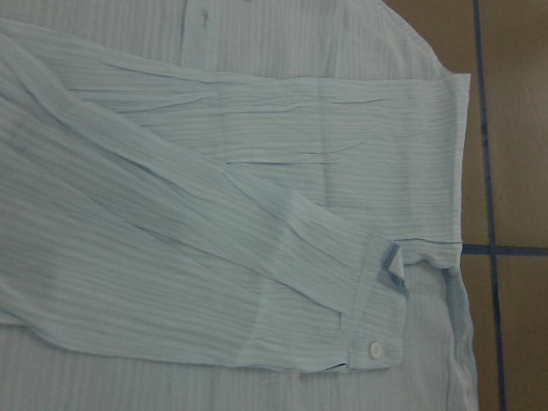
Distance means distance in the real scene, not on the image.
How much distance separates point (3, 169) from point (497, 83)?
1.595 ft

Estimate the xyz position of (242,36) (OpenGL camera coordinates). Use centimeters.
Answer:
(-2.3, 12.6, -29.3)

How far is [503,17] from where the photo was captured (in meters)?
0.48

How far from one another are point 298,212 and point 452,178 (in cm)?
17.2

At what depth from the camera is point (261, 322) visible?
0.27 m

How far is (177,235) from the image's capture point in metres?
0.25

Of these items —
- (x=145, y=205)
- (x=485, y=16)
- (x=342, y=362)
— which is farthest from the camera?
(x=485, y=16)

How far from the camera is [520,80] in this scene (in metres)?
0.48

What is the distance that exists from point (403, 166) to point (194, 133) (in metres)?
0.19

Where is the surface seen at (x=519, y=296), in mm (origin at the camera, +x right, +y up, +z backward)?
(266, -97, -431)

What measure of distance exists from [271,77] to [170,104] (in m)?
0.08

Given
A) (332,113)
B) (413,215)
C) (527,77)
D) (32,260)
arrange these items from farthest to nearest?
(527,77) > (413,215) > (332,113) > (32,260)

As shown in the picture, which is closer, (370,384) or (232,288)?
(232,288)

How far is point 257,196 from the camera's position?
11.15 inches

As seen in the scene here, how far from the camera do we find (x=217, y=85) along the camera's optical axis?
0.28 meters

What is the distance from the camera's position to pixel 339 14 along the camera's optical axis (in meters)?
0.34

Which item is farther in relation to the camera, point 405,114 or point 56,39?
point 405,114

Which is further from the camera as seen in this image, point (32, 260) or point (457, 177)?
point (457, 177)

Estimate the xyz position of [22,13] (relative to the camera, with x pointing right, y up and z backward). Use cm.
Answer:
(-14.2, 11.0, -22.3)

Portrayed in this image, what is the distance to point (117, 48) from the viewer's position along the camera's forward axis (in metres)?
0.25

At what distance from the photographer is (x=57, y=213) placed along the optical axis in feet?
0.72

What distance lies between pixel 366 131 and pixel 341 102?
35mm

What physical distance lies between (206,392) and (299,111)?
209 mm
